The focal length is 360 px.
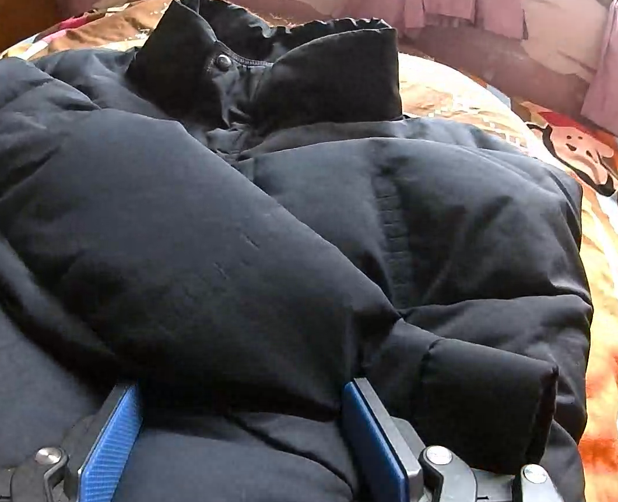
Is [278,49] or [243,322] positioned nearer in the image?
[243,322]

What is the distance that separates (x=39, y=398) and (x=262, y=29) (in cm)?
35.4

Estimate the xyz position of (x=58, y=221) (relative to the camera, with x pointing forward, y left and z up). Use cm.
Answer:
(10.4, 8.7, 1.3)

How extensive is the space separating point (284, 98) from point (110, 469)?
246mm

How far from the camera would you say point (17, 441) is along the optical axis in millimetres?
66

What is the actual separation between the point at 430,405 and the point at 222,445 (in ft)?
0.21

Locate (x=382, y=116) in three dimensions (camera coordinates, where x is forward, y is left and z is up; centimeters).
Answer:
(24.5, -5.6, 9.7)

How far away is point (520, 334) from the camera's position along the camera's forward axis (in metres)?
0.10

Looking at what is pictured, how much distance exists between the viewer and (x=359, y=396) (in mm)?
100

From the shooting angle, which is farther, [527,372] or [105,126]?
[105,126]

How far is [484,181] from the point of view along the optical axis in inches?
5.65

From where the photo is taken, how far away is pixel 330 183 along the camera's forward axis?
159 millimetres

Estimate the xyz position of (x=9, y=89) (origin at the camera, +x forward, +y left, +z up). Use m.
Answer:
(0.152, 0.182, 0.113)

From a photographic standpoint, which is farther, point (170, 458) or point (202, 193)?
point (202, 193)

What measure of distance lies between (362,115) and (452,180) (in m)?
0.12

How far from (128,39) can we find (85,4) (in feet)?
2.26

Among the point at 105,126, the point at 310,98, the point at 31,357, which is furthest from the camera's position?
the point at 310,98

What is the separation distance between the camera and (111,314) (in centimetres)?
9.7

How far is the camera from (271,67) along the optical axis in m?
0.26

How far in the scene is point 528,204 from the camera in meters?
0.13

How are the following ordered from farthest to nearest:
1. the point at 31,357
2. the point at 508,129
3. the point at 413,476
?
the point at 508,129, the point at 31,357, the point at 413,476

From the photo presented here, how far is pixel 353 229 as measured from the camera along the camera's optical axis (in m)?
0.14

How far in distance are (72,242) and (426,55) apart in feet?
2.65
